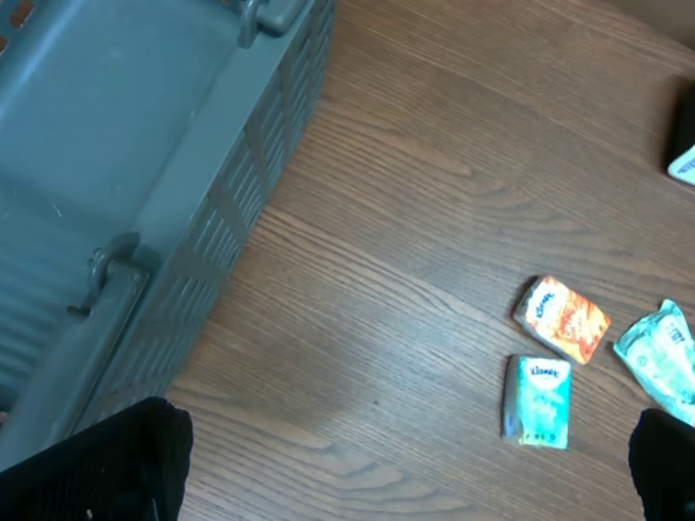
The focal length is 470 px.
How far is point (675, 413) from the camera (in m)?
0.436
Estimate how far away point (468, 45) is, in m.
0.483
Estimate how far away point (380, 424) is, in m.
0.411
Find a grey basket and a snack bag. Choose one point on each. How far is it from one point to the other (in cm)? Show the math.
Grey basket: pixel (126, 103), depth ~ 39.3 cm
Snack bag: pixel (565, 320), depth ~ 42.1 cm
Gap across the image ~ 42.2 cm
Depth gap = 42.1 - 39.3 = 2.8 cm
Total distance = sqrt(gap across the image**2 + depth gap**2) = sqrt(42.2**2 + 2.8**2) = 42.3 cm
